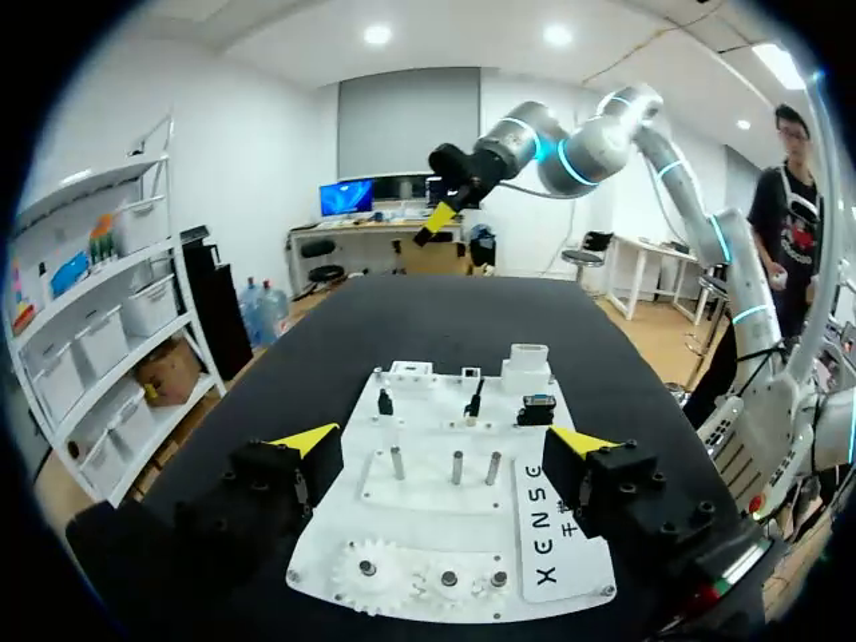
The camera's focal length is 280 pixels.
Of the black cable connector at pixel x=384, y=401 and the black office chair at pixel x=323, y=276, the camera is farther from the black office chair.
